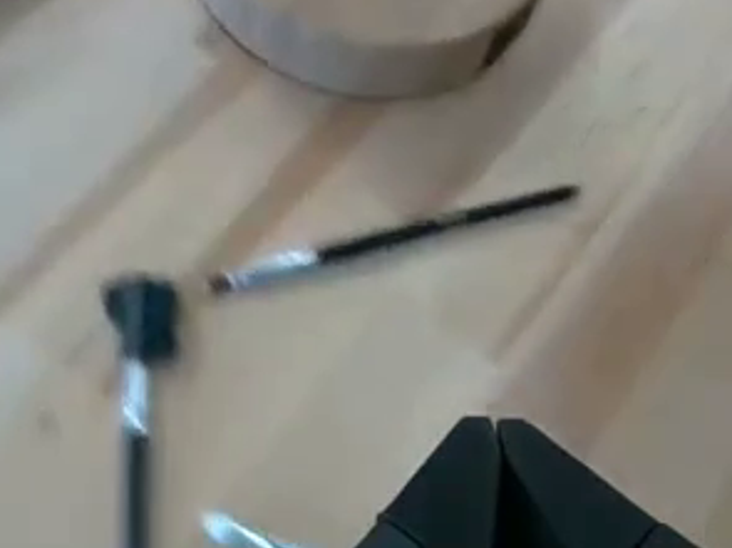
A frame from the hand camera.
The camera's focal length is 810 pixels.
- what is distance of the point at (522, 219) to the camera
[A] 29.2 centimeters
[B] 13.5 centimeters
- A
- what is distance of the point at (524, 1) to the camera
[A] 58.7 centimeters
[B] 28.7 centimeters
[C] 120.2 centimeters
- B
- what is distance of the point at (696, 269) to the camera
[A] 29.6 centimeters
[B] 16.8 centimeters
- A
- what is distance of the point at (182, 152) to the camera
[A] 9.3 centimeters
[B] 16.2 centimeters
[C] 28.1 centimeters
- C
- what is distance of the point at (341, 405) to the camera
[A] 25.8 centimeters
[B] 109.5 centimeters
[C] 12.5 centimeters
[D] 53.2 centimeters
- A
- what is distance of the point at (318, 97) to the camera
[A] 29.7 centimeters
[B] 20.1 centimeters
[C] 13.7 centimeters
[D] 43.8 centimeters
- A
